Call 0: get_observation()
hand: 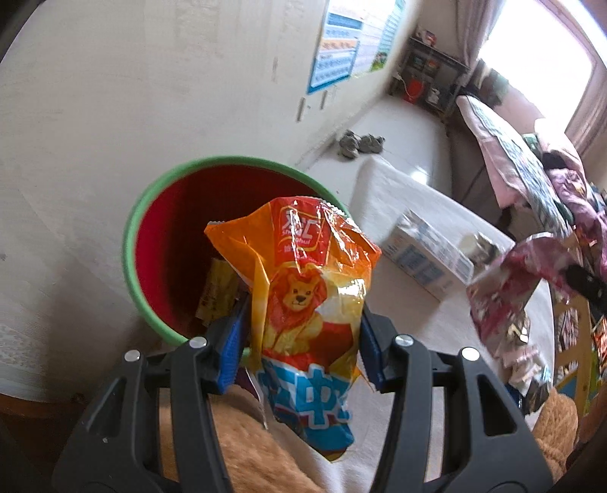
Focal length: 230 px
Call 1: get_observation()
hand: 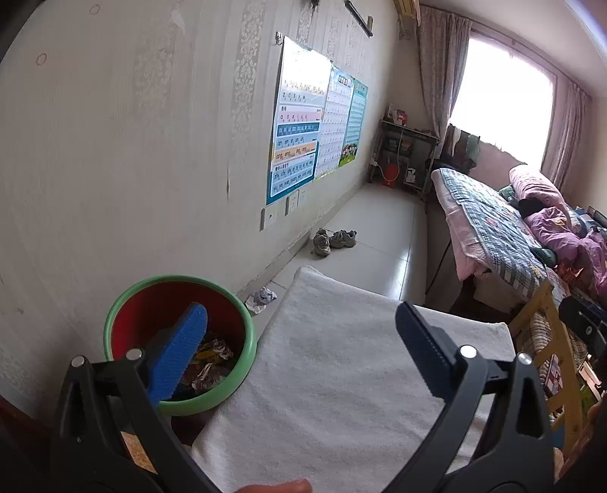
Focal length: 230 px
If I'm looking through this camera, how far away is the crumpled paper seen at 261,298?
95.2 cm.
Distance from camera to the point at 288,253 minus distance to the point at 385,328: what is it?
77.7 cm.
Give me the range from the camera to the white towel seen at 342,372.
30.1 cm.
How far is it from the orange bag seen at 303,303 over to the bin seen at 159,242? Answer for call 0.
23.6 cm.
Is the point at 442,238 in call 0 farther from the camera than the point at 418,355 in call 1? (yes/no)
Yes.
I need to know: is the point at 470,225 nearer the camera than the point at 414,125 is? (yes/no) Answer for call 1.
Yes.
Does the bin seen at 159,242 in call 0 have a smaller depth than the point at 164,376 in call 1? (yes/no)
No.
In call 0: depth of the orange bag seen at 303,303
9.5 cm.
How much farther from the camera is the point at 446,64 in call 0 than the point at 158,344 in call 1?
154.7 cm.
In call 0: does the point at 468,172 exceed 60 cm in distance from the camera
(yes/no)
Yes.
